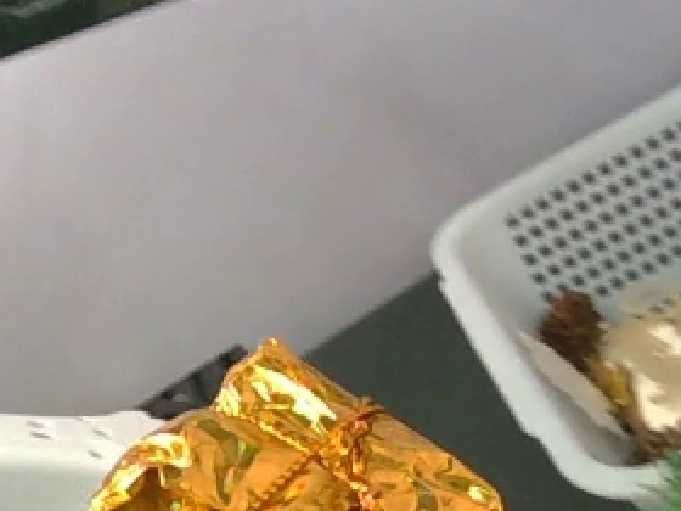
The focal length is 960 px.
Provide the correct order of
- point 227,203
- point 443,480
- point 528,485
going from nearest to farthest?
point 443,480, point 528,485, point 227,203

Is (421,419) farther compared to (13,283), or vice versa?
(13,283)

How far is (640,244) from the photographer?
611 mm

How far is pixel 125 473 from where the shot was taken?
83 mm

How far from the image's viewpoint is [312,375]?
9.7 centimetres

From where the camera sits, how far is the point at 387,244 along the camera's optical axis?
2.666 ft

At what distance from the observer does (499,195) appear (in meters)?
0.598

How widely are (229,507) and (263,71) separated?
0.666 metres

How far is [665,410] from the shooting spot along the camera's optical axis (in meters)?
0.503

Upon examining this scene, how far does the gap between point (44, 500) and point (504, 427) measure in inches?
11.59

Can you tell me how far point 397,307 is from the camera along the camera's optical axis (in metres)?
0.746

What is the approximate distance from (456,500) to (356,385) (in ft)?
1.998

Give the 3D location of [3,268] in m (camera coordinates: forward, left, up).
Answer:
(0.715, 0.258, -0.010)

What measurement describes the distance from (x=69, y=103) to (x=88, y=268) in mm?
129

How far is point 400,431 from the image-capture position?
92 millimetres

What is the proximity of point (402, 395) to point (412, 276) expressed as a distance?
0.189m

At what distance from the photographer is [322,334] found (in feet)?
2.706

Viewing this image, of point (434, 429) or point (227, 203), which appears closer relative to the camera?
point (434, 429)

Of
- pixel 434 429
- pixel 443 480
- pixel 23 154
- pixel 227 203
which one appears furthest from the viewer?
pixel 227 203

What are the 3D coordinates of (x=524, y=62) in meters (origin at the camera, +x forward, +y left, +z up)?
(0.792, -0.144, 0.151)

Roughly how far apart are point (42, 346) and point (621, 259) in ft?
1.449

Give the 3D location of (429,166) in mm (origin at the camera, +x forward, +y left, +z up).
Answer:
(797, -71, 70)

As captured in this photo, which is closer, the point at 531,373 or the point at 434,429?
the point at 531,373
